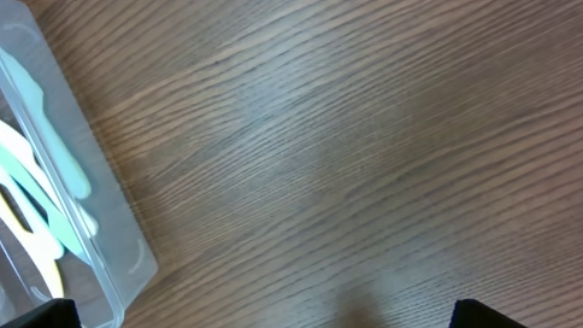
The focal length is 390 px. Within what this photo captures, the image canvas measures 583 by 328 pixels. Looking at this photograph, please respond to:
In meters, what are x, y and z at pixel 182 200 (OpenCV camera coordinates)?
(-0.106, 0.036, 0.369)

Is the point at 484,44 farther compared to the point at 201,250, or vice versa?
the point at 201,250

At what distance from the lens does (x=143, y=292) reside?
0.387 m

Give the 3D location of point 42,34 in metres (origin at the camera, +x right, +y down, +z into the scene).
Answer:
(-0.239, -0.125, 0.358)

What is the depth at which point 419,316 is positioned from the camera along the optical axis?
1.193 feet

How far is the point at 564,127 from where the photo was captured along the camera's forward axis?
331 mm

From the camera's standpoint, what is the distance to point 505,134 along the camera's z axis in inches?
13.22

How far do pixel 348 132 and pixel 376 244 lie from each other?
104 millimetres

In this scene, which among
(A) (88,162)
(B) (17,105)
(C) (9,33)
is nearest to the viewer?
(B) (17,105)

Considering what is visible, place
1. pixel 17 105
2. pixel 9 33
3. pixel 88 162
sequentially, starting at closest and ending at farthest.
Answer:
pixel 17 105
pixel 9 33
pixel 88 162

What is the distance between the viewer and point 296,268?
368 mm

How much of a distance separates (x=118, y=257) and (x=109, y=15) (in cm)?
22.2

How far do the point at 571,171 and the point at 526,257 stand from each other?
7.9cm

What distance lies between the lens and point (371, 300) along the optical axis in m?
0.366

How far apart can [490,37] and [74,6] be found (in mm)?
365

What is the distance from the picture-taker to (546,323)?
1.162 ft

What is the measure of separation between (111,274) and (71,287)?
143 millimetres

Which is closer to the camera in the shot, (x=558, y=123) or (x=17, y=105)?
(x=17, y=105)

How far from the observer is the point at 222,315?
382mm

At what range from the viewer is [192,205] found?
369mm

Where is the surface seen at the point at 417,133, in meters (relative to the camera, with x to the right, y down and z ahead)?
(0.105, -0.026, 0.342)

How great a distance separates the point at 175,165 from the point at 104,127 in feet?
0.264

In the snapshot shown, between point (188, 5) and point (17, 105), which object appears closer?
point (17, 105)
